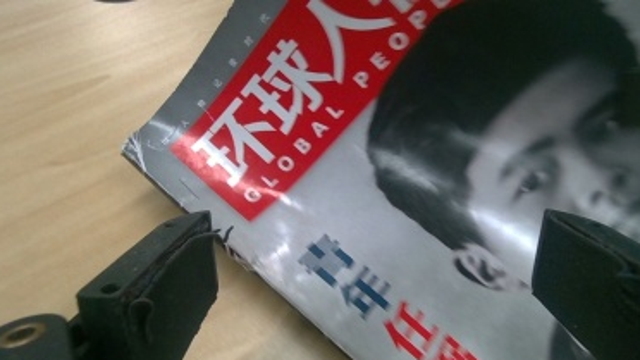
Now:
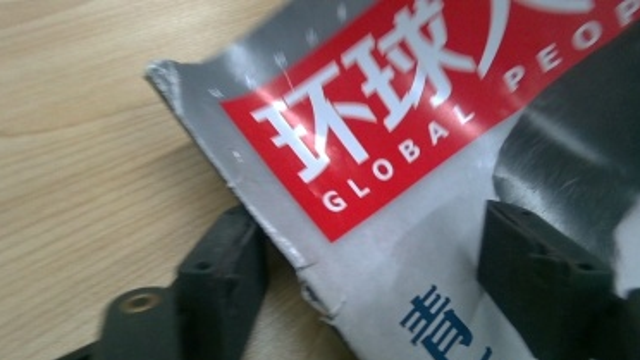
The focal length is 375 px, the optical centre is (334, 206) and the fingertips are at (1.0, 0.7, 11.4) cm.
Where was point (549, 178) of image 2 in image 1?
[408, 142]
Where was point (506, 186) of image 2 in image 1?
[377, 156]
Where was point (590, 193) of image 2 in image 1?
[442, 147]
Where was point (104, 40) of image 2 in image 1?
[114, 102]
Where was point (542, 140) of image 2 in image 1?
[396, 117]
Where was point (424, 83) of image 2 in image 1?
[301, 97]
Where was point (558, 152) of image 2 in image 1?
[410, 123]
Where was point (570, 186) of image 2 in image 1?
[425, 145]
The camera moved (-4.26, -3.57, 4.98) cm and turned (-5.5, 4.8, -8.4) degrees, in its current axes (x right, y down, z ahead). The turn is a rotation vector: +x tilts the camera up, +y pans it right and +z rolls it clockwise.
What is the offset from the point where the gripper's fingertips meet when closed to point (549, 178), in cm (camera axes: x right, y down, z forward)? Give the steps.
In image 1: (408, 142)
Lens distortion: small
Corrected for the turn = (408, 142) rotated by (5.5, -4.8, 8.4) degrees = (388, 115)
Parallax in x = 388 - 549 = -161 px
Pixels from centre = 388 - 334 = 54 px
Depth = (focal length · move right - pixels from centre · move ahead) / parallax = (375 · (-4.26) - 54 · 4.98) / (-161) = (-1597.5 - 268.92) / (-161) = -1866.42 / (-161) = 11.6 cm
Right of the camera = (x - centre x) · depth / focal length = (549 - 334) · 11.6 / 375 = 6.7 cm
Down from the camera = (y - centre y) · depth / focal length = (178 - 206) · 11.6 / 375 = -0.9 cm
From the fingertips = (right, down, depth) - fingertips = (6.7, -0.9, 11.6) - (1.0, 0.7, 11.4) = (5.7, -1.6, 0.2) cm
If I closed now, would that point be between the fingertips? no
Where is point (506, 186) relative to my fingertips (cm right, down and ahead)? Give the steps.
In image 1: (377, 156)
Lens distortion: small
Corrected for the turn = (377, 156) rotated by (5.5, -4.8, 8.4) degrees = (355, 124)
Parallax in x = 355 - 506 = -151 px
Pixels from centre = 355 - 334 = 21 px
Depth = (focal length · move right - pixels from centre · move ahead) / parallax = (375 · (-4.26) - 21 · 4.98) / (-151) = (-1597.5 - 104.58) / (-151) = -1702.08 / (-151) = 11.3 cm
Right of the camera = (x - centre x) · depth / focal length = (506 - 334) · 11.3 / 375 = 5.2 cm
Down from the camera = (y - centre y) · depth / focal length = (186 - 206) · 11.3 / 375 = -0.6 cm
From the fingertips = (right, down, depth) - fingertips = (5.2, -0.6, 11.3) - (1.0, 0.7, 11.4) = (4.2, -1.3, -0.1) cm
If I closed now, would that point be between the fingertips? maybe
